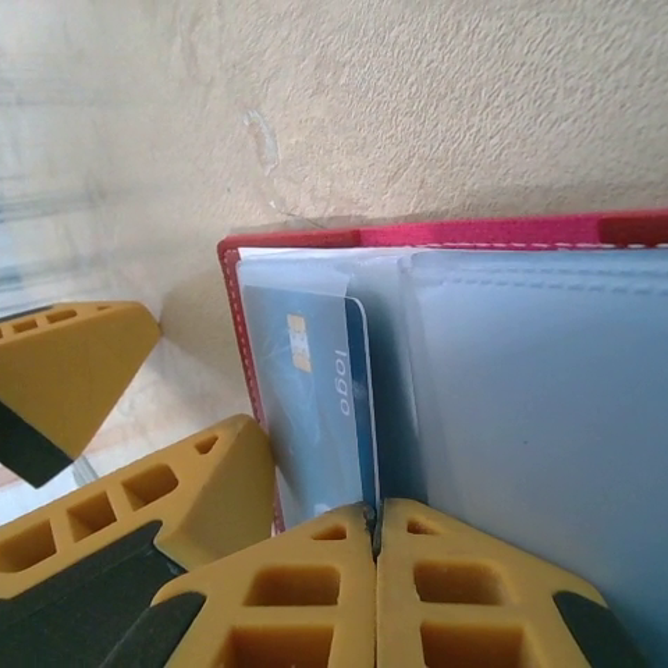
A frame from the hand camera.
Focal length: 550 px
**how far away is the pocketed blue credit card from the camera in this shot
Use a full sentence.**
From the viewpoint of this photo, the pocketed blue credit card is 10.7 cm away.

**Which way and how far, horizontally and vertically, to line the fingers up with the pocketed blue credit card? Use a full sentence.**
To center the pocketed blue credit card on the tool axis, the gripper moves 1.5 cm to the left and 2.3 cm up.

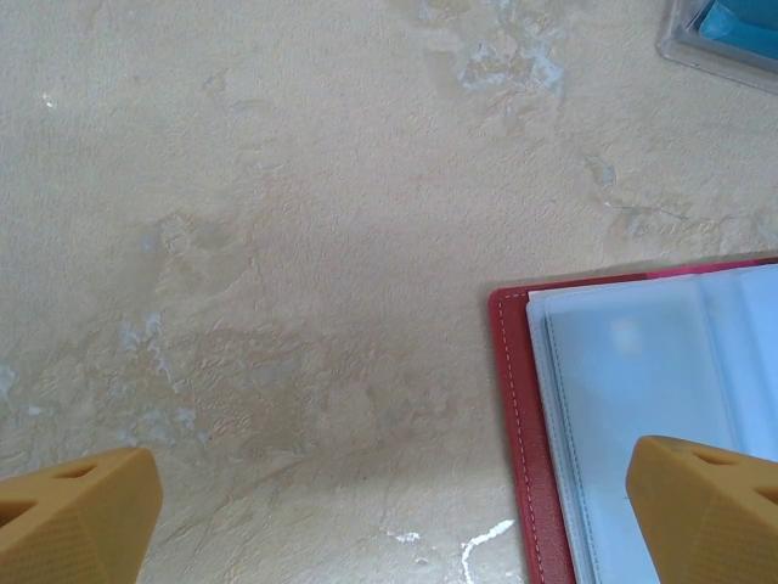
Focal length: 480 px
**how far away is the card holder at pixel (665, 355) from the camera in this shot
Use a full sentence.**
From the viewpoint of this photo, the card holder at pixel (665, 355) is 15.8 cm away.

